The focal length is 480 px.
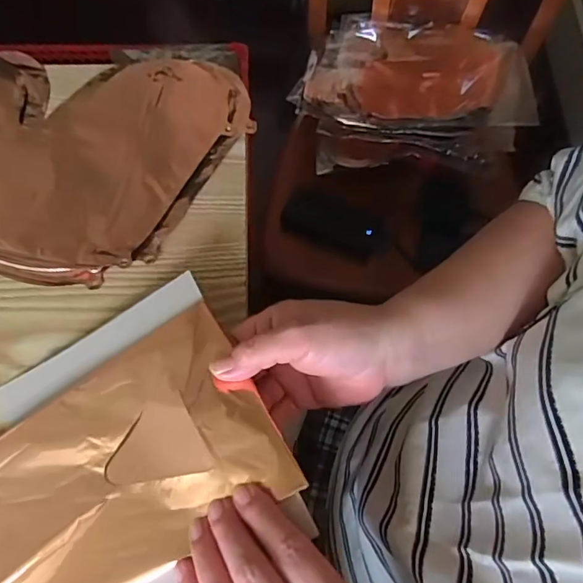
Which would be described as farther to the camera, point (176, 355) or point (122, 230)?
point (122, 230)

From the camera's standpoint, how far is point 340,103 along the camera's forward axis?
0.792m

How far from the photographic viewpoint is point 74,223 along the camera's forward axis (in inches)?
15.37

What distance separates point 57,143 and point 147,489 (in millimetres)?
298

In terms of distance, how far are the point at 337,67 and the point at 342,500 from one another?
0.701 metres

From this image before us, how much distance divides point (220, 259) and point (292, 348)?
0.135 meters

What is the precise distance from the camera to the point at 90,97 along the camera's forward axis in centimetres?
44.1

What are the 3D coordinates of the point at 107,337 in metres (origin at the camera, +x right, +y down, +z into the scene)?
(-0.126, 0.034, 0.329)

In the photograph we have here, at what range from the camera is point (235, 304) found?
1.206 feet

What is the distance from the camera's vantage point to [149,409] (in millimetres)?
292

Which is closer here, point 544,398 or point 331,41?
point 544,398

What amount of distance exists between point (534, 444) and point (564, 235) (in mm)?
151

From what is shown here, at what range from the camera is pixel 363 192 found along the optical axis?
799 millimetres

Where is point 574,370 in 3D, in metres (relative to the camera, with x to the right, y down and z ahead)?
(0.141, 0.041, 0.236)

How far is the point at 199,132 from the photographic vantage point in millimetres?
438

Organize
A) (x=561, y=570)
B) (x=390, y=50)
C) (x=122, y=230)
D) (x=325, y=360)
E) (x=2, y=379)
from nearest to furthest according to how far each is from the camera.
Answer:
(x=561, y=570) → (x=325, y=360) → (x=2, y=379) → (x=122, y=230) → (x=390, y=50)

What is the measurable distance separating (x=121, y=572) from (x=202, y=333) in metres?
0.149

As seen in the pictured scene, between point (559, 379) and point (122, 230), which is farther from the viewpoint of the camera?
point (122, 230)

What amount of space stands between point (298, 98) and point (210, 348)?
62.2 cm

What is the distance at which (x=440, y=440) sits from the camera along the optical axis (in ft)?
1.127

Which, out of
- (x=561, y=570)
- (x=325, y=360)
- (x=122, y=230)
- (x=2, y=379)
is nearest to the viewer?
(x=561, y=570)

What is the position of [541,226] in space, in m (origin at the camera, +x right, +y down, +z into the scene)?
(0.177, -0.043, 0.349)

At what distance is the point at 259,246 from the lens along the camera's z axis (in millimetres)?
759
